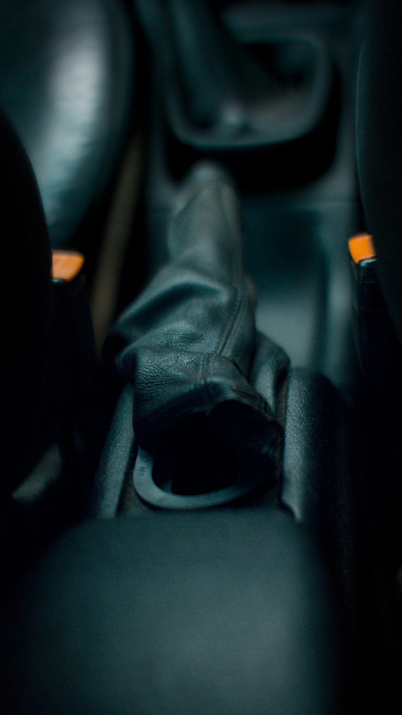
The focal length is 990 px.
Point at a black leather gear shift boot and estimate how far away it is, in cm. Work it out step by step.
Pixel: (197, 333)
Edges: (195, 192), (225, 440)
Size in the image = √((225 − 195)² + (440 − 192)²) = 250 px
True size ≈ 18.0 cm
Distance from the camera = focal length × true size / size in the image = 990 × 18.0 / 250 = 71.3 cm
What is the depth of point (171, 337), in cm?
69.8
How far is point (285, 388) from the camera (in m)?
0.726
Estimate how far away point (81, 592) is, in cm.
55.5
